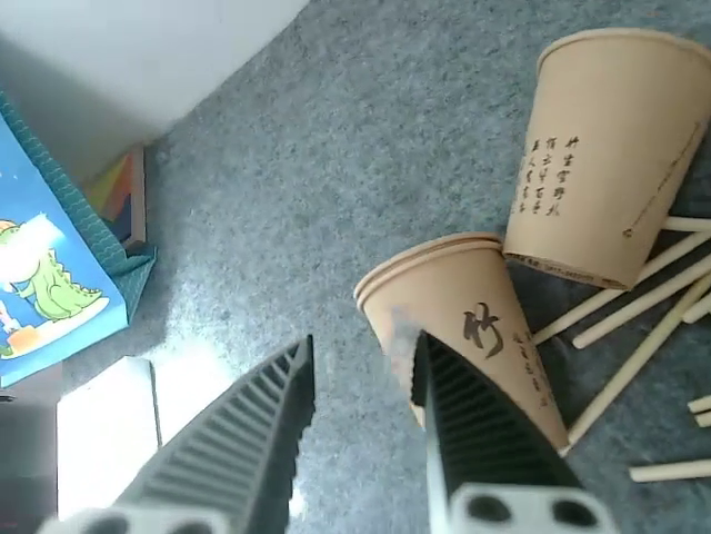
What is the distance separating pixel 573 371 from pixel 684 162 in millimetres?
99

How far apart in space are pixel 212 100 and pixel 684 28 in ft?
1.222

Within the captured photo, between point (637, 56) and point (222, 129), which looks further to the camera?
point (222, 129)

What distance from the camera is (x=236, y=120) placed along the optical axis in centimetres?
43.8

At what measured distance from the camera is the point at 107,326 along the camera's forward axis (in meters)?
0.406

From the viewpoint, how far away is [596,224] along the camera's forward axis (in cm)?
19.1

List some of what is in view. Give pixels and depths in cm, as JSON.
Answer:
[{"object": "blue printed bag", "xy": [50, 267], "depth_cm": 40.7}]

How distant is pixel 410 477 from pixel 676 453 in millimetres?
122

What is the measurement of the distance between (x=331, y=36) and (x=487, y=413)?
1.205 ft

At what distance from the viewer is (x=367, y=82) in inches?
14.12

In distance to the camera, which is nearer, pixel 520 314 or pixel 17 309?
pixel 520 314

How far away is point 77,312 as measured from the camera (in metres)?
0.414

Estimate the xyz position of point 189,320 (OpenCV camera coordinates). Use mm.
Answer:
(-131, 42, 400)

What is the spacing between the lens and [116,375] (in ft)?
1.321

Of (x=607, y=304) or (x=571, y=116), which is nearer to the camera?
(x=571, y=116)

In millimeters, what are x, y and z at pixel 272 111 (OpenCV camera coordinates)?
(-66, -128, 412)

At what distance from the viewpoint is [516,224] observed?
213 mm

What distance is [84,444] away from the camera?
411mm
